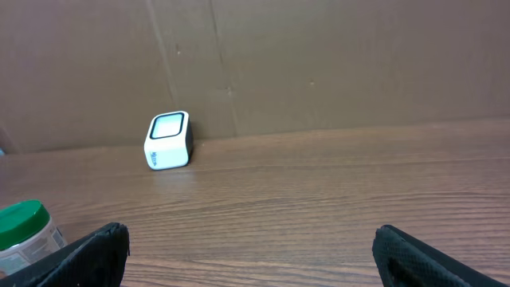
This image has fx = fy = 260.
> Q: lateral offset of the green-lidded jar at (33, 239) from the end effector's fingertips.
Left 0.275 m.
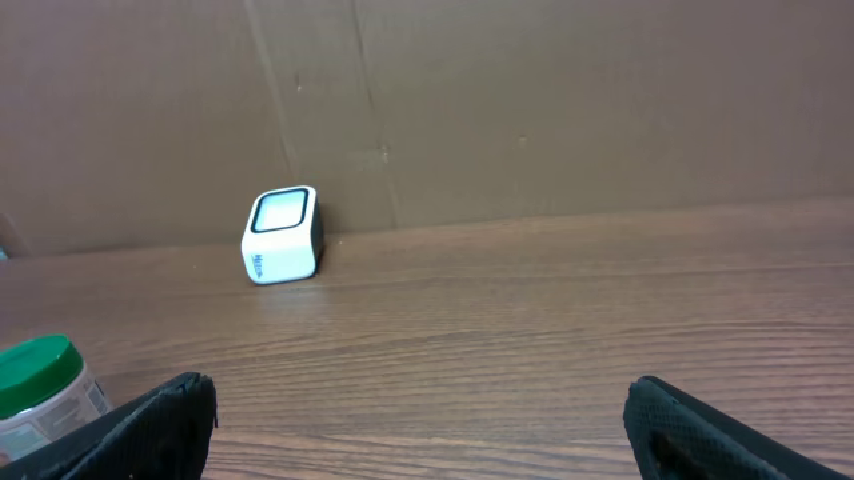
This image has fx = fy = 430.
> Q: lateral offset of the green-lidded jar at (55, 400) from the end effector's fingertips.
Left 0.275 m.
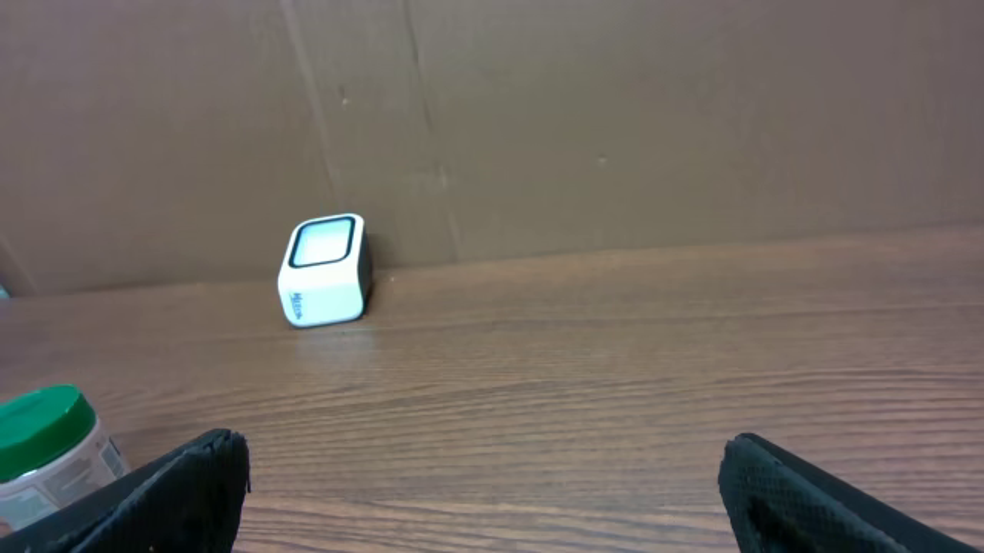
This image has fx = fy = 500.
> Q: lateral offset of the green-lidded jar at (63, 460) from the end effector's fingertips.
Left 0.275 m.
